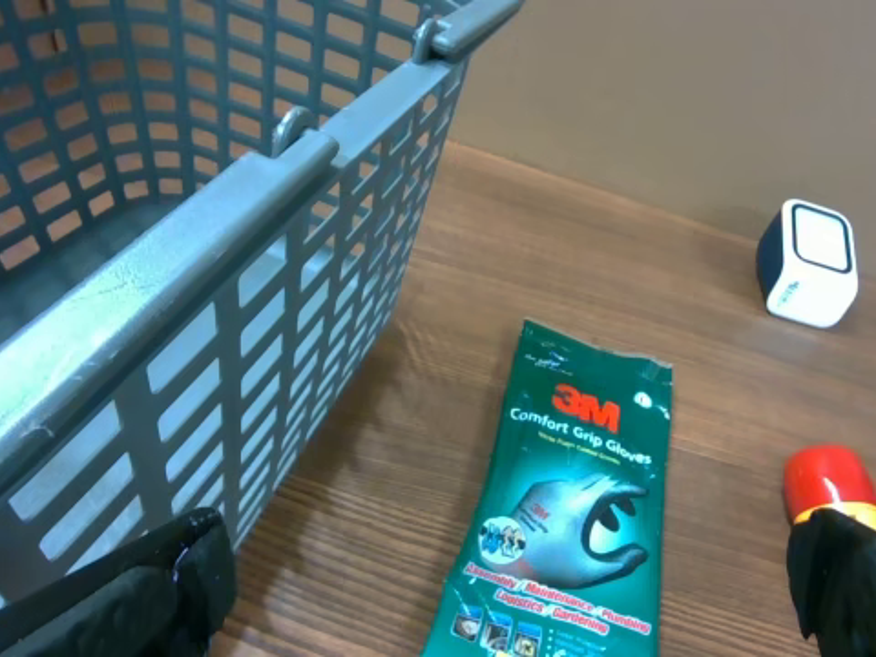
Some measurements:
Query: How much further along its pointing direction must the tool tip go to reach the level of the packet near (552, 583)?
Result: about 18.2 cm
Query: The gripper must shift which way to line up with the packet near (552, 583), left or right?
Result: right
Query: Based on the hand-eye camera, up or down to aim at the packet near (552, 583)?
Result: down
